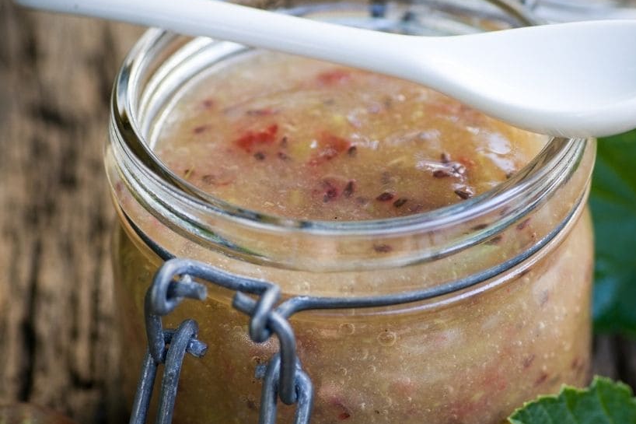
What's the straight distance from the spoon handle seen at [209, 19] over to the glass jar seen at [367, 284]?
Around 6.0 cm.
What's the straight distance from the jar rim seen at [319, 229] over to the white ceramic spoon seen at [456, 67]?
Around 4.1 cm.
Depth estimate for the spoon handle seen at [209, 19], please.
Around 32.2 cm.
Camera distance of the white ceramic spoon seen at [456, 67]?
Around 31.3 cm.
